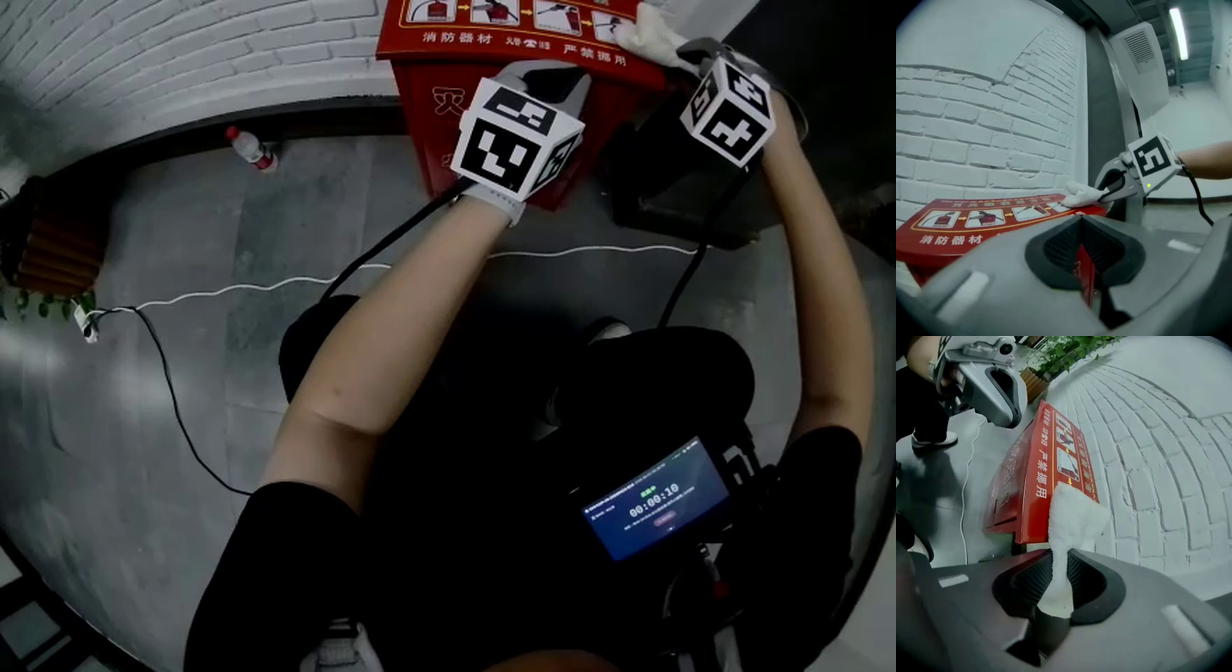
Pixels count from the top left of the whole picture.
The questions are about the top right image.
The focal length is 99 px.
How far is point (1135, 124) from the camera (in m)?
0.619
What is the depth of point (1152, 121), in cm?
221.7
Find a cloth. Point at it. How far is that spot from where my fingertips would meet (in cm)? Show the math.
Where the fingertips would meet: pixel (1083, 211), depth ≈ 11.0 cm
Cloth: pixel (1079, 194), depth ≈ 20.6 cm
Ahead = object depth - fingertip depth = 20.6 - 11.0 = 9.6 cm
Right of the fingertips ≈ -0.1 cm
Down from the fingertips ≈ 0.5 cm
Distance = sqrt(ahead^2 + right^2 + down^2) = sqrt(9.6^2 + (-0.1)^2 + 0.5^2) = 9.6 cm
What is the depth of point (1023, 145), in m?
0.331
